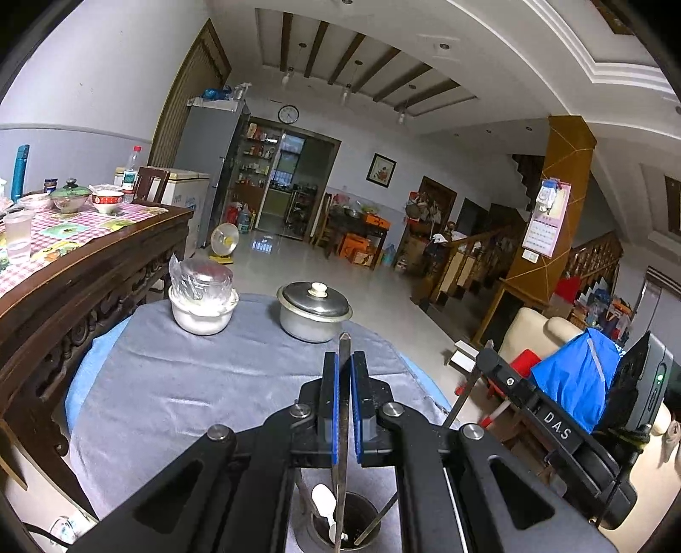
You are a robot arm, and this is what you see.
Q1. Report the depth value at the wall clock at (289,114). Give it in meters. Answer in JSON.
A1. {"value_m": 3.774}

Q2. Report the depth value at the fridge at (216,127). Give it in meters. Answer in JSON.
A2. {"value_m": 2.214}

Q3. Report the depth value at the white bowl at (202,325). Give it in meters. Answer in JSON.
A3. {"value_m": 0.541}

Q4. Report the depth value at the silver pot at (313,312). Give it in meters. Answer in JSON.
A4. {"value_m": 0.665}

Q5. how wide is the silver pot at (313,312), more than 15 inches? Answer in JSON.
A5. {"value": false}

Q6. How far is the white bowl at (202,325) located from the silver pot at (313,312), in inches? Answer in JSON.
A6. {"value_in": 11.0}

